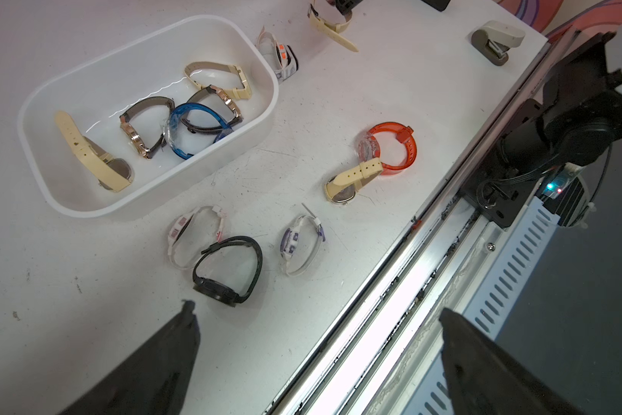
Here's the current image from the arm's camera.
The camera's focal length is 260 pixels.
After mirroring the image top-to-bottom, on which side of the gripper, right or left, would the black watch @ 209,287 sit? left
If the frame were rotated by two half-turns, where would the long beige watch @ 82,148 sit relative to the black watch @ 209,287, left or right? left
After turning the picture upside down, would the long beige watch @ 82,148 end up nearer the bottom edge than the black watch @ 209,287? yes
